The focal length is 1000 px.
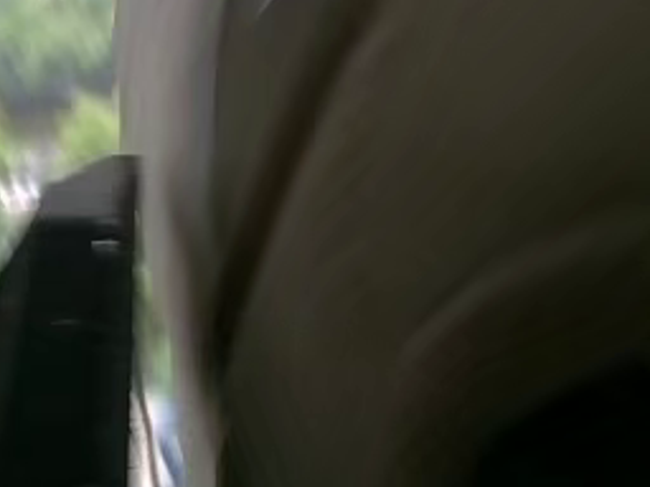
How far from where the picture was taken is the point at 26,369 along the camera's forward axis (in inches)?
2.66

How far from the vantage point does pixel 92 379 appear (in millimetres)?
68

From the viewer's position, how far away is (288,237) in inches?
2.84

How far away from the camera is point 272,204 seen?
0.244ft

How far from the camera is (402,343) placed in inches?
2.59
